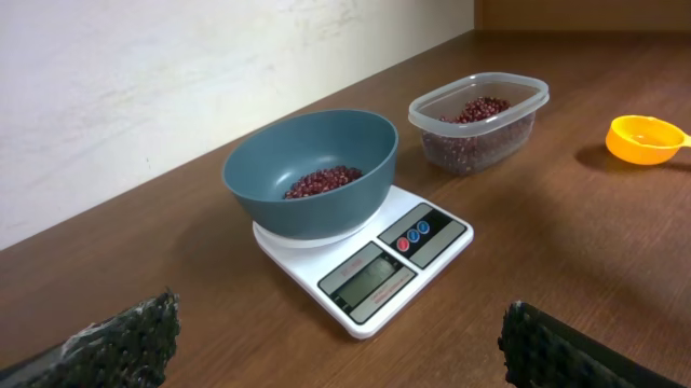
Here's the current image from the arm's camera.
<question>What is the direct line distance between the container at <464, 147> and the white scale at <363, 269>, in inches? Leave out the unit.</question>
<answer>7.4</answer>
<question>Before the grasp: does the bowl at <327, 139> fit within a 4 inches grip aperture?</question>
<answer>No.</answer>
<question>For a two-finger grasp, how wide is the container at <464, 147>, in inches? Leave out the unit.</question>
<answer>6.2</answer>
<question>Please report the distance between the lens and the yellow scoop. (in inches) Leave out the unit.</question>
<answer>15.0</answer>
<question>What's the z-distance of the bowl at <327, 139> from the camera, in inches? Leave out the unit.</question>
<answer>16.1</answer>
